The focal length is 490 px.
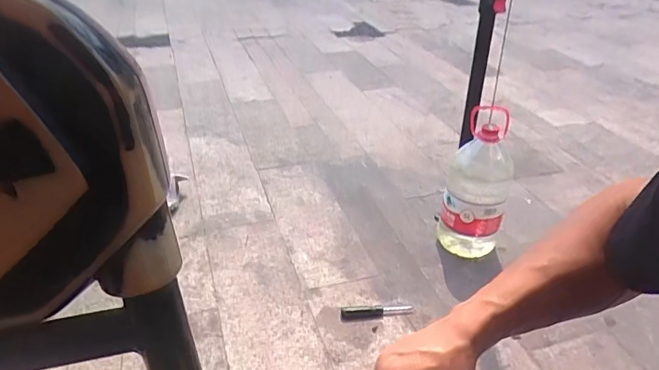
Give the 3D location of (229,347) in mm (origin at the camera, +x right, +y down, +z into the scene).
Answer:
(-197, 320, 967)

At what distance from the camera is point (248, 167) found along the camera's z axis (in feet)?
4.84

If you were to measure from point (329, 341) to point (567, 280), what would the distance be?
0.65 meters

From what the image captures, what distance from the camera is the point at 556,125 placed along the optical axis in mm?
1911

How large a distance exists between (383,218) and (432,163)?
1.233ft

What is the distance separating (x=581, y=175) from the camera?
5.327 feet

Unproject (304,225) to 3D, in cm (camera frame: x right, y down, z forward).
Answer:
(-6.6, 10.6, 130.4)

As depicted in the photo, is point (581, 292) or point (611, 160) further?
point (611, 160)

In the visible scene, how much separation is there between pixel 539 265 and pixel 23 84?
1.370ft

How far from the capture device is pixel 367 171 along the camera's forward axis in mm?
1529

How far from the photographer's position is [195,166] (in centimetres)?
145.8

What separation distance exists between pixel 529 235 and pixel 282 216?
69.2 centimetres

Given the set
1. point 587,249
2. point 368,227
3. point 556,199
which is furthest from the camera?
point 556,199

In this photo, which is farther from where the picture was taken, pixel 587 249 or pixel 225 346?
pixel 225 346

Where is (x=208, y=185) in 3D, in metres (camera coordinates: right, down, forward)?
(-0.346, 0.003, 1.398)

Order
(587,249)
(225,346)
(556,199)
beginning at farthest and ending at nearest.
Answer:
(556,199), (225,346), (587,249)

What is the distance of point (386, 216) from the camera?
4.443 ft

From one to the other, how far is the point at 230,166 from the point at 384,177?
0.47 m

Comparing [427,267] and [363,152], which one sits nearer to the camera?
[427,267]

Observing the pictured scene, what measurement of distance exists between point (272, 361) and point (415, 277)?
1.335ft

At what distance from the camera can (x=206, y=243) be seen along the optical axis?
1.21 metres

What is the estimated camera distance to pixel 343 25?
269.9 centimetres

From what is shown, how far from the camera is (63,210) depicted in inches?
6.27
